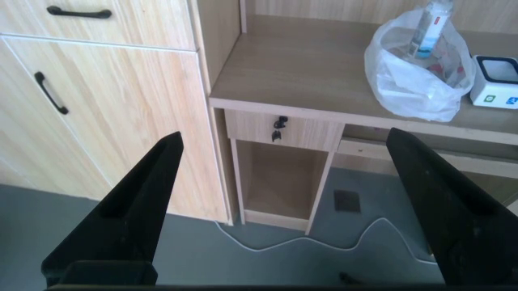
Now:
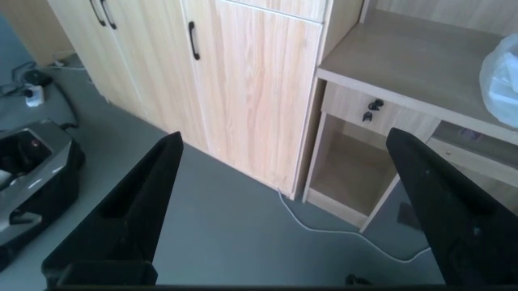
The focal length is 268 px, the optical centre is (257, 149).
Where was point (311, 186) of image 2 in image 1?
[245, 208]
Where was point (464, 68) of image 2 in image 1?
[350, 63]
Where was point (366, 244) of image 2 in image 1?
[315, 245]
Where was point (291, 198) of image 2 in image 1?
[230, 224]
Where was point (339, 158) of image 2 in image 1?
[266, 167]
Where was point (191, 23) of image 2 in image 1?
[38, 74]
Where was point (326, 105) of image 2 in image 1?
[232, 131]
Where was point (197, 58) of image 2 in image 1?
[65, 112]
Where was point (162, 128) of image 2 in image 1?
[57, 192]
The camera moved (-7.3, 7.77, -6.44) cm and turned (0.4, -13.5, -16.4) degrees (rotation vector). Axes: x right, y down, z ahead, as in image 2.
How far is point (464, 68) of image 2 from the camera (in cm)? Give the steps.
Match in image 1: (350, 63)
Lens distortion: small
Corrected for the turn = (350, 63) rotated by (-0.4, 13.5, 16.4) degrees = (452, 97)
Shift in y = 97 - 68 = 29 px
Pixels from centre = 97 - 149 = -52 px
Depth = (focal length · move down - pixels from centre · move ahead) / shift = (268 · 7.77 - (-52) · (-6.44)) / 29 = (2082.36 - 334.88) / 29 = 1747.48 / 29 = 60.3 cm
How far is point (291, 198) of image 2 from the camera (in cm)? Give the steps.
Match in image 1: (230, 224)
Lens distortion: small
Corrected for the turn = (230, 224) rotated by (-0.4, 13.5, 16.4) degrees = (272, 224)
Shift in y = 224 - 198 = 26 px
Pixels from centre = 224 - 149 = 75 px
Depth = (focal length · move down - pixels from centre · move ahead) / shift = (268 · 7.77 - 75 · (-6.44)) / 26 = (2082.36 - (-483)) / 26 = 2565.36 / 26 = 98.7 cm
